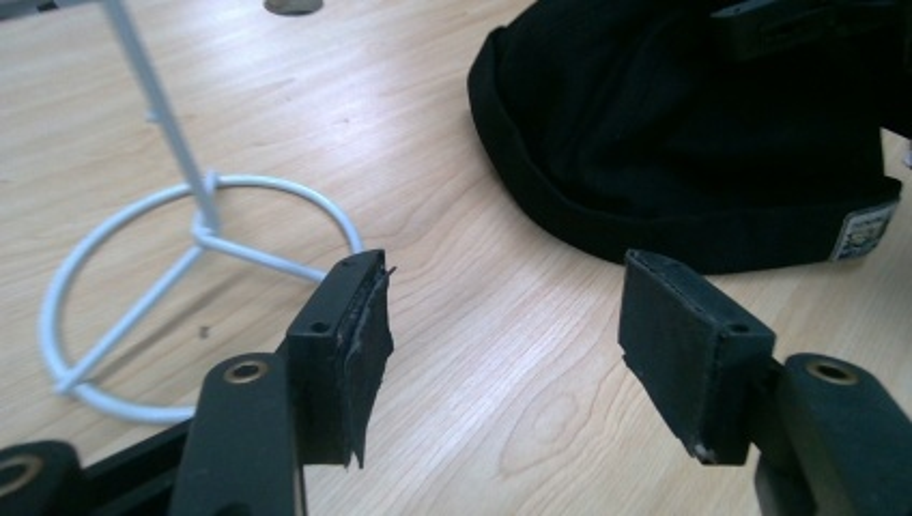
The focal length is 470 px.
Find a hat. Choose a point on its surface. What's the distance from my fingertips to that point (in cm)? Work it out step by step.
Where the fingertips would meet: pixel (498, 284), depth ≈ 11.2 cm
Hat: pixel (682, 153), depth ≈ 23.0 cm
Forward = object depth - fingertip depth = 23.0 - 11.2 = 11.8 cm
Right of the fingertips ≈ 10.3 cm
Down from the fingertips ≈ -5.8 cm
Distance = √(forward² + right² + down²) = √(11.8² + 10.3² + (-5.8)²) = 16.7 cm
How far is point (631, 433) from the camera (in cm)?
18.7
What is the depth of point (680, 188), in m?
0.235
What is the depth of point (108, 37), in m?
0.336
